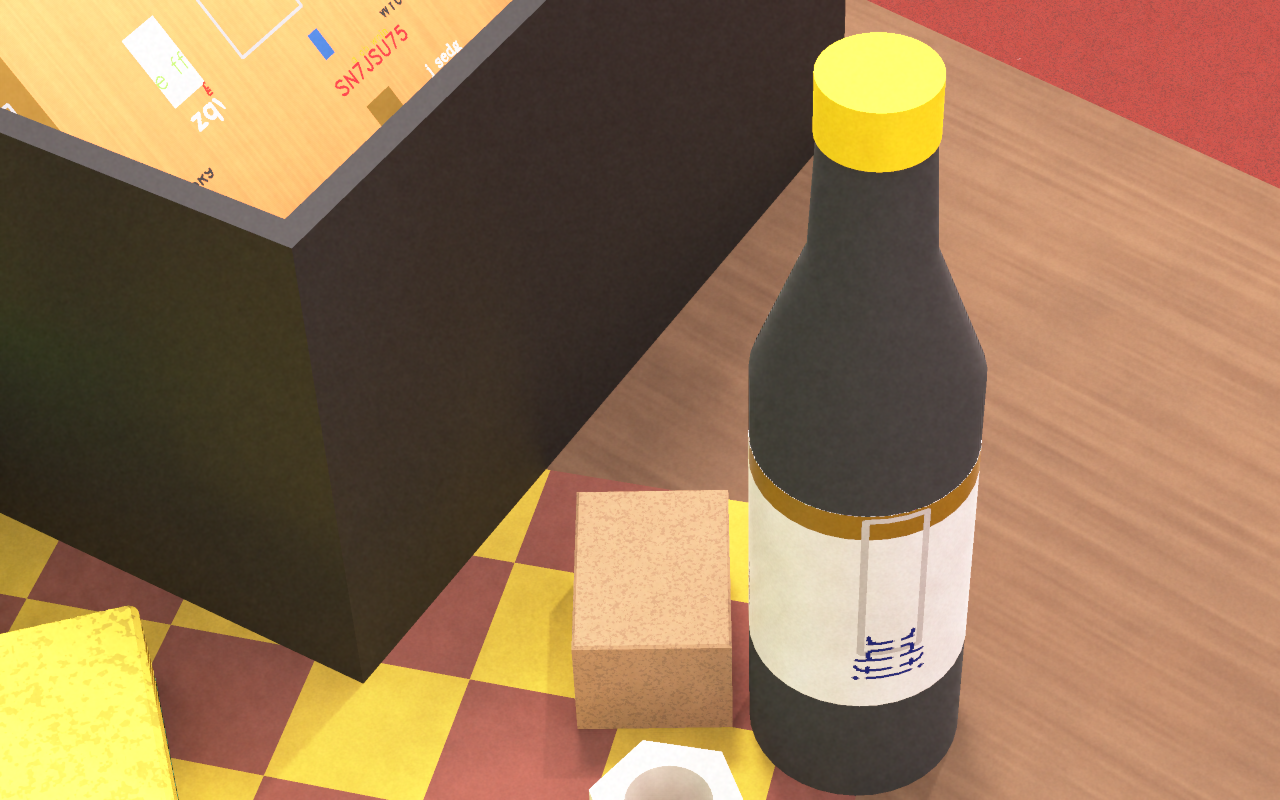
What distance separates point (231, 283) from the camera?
67.7 cm

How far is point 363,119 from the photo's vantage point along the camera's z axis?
0.838m

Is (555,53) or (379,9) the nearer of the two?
(555,53)

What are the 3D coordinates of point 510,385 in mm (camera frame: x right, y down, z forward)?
(-39, -4, 789)

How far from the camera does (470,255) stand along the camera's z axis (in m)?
0.737

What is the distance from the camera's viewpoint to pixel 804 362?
2.096 ft

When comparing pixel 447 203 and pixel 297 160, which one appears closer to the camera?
pixel 447 203

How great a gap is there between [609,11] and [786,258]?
0.543ft

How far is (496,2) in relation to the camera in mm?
884

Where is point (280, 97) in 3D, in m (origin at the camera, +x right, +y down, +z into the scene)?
(-0.112, -0.094, 0.819)

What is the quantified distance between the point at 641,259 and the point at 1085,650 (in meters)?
0.188

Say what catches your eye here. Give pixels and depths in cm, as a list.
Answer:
- box (652, 610): 74.1 cm

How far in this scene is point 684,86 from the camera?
2.700 feet

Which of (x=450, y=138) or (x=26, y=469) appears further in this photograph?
(x=26, y=469)

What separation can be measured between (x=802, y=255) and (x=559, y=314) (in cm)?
17.5

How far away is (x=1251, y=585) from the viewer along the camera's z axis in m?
0.789

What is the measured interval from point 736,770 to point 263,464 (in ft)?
0.521

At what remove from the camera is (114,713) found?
72.2 cm
